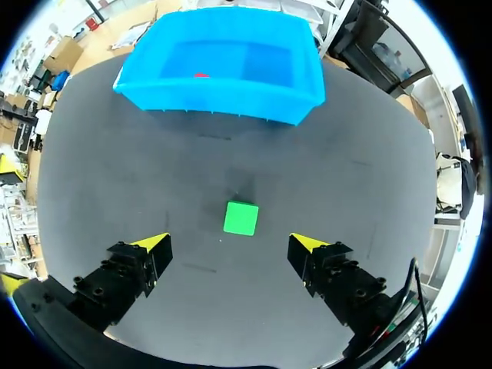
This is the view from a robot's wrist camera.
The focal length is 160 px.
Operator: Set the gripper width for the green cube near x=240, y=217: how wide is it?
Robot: around 3.0cm
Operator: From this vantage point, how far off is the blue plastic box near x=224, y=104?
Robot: around 16.4cm
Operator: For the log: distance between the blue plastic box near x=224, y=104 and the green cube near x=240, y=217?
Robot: around 12.0cm
